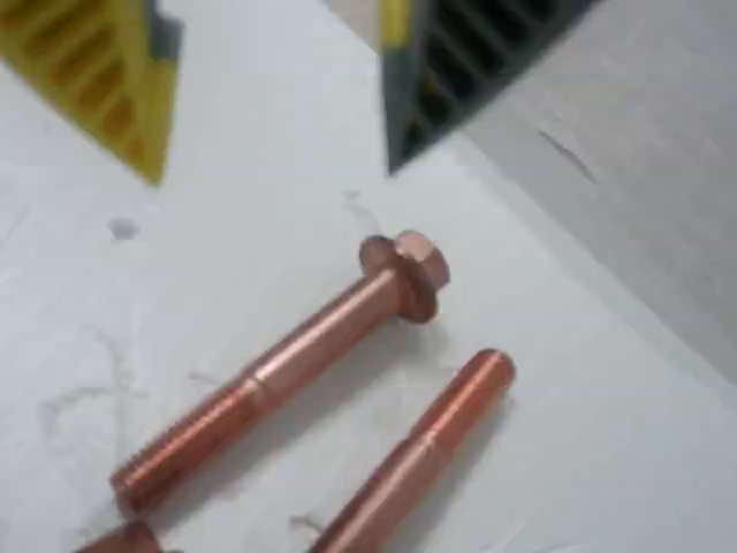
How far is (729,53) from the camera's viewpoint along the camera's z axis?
0.524 feet

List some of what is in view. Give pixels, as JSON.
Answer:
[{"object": "threaded metal bolts", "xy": [278, 369]}]

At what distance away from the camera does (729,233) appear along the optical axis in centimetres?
18.0
